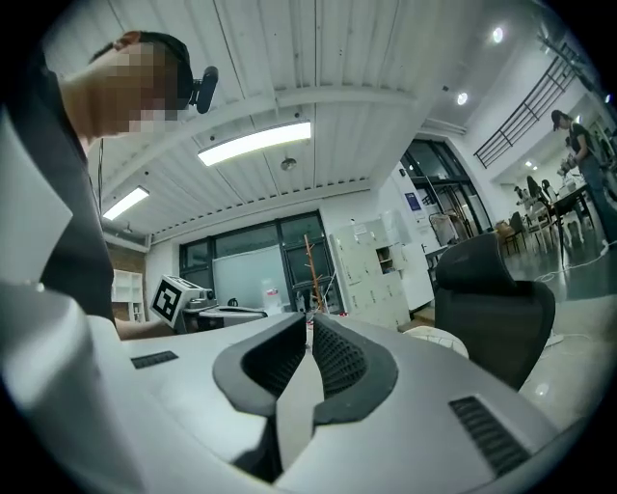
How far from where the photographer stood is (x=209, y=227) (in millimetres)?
2843

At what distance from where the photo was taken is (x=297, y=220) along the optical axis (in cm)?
329.4

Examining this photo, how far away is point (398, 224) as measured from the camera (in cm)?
242.1

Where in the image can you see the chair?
(494,294)

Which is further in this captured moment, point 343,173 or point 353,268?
point 343,173

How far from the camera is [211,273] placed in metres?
2.87

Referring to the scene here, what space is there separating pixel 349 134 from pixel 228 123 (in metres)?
1.59

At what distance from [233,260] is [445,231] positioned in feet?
16.09

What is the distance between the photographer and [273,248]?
3067mm

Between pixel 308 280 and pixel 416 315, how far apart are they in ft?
6.81

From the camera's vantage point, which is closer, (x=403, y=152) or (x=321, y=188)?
(x=403, y=152)

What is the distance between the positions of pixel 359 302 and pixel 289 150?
2434 mm

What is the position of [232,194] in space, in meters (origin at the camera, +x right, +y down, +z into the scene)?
(-1.459, -0.919, 2.465)

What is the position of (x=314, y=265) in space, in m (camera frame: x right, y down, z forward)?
(0.085, 0.471, 3.039)

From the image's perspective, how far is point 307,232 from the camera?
10.610ft

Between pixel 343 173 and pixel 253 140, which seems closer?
pixel 253 140

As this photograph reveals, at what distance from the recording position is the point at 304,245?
10.139 feet

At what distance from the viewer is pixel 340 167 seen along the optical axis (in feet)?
8.12
